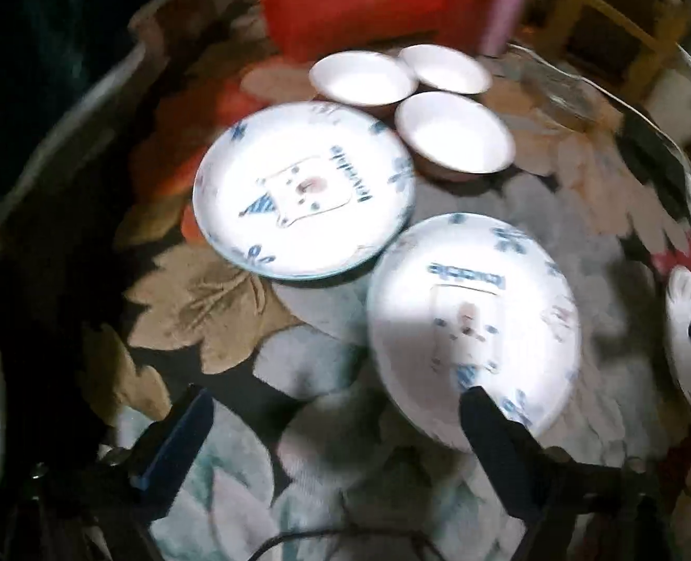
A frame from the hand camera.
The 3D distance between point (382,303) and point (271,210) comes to 12.7 cm.
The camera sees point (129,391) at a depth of 21.9 cm.
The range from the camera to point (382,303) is 23.3 cm.
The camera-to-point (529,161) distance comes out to 33.0 cm.
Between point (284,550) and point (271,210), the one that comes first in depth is point (284,550).
